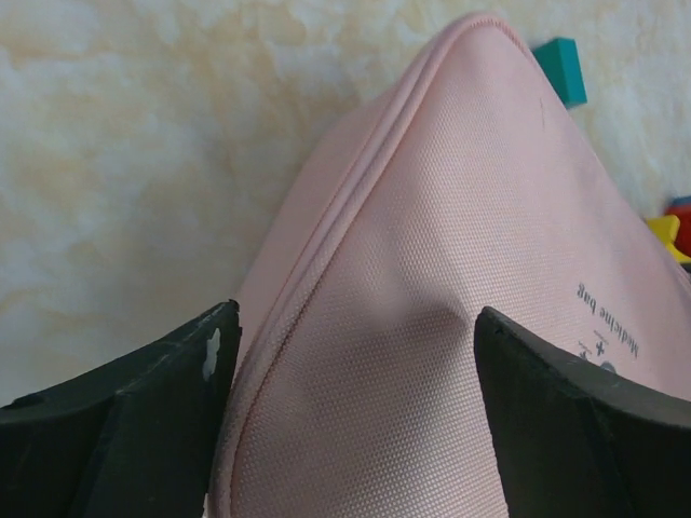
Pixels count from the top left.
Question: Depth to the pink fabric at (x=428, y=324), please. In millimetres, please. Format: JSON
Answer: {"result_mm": 138}

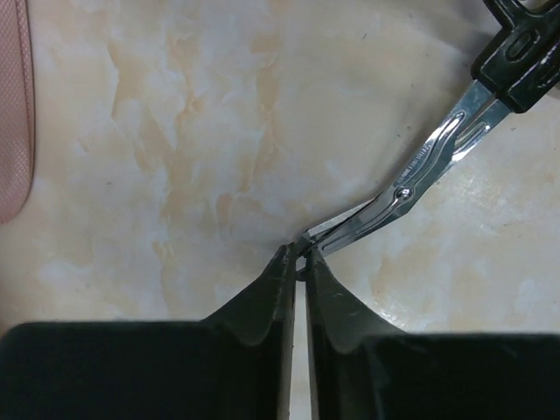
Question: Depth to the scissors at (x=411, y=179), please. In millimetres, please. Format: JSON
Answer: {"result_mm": 136}

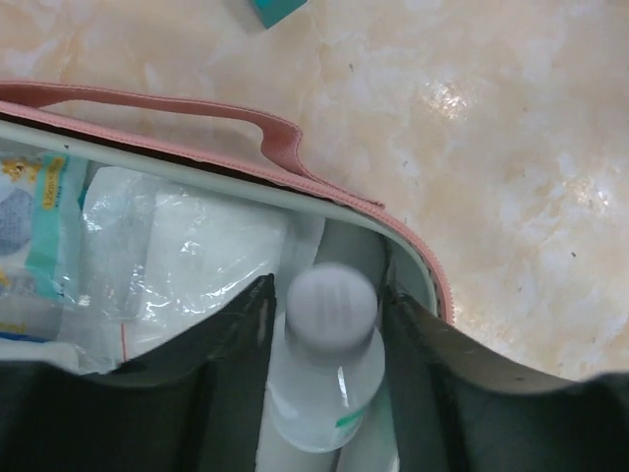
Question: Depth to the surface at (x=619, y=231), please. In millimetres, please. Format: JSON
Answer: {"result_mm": 217}

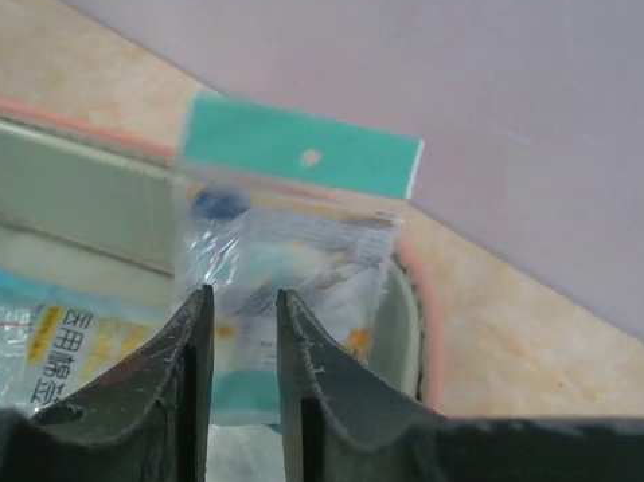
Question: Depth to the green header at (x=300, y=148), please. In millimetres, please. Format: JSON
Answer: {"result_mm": 144}

